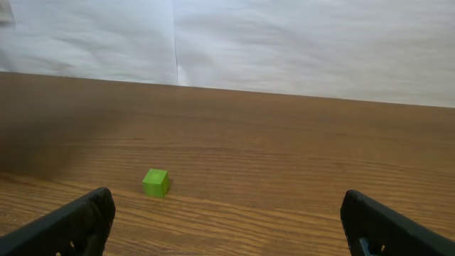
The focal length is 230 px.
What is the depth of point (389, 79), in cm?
56.6
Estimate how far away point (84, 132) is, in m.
0.450
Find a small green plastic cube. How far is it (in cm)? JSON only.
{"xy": [155, 181], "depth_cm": 30.5}
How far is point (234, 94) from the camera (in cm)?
61.2
